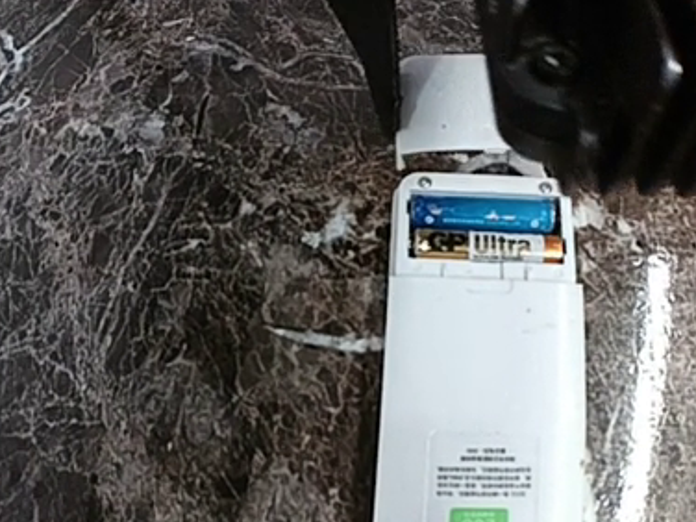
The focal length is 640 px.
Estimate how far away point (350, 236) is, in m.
0.197
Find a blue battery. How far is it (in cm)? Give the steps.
Pixel: (434, 211)
Opposite edges: (411, 211), (555, 216)
Size in the image = √((555 - 411)² + (216 - 211)²) = 144 px
Physical size ≈ 4.2 cm
Depth = focal length · physical size / size in the image = 640 · 4.2 / 144 = 18.7 cm
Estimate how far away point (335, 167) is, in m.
0.205
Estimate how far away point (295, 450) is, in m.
0.179
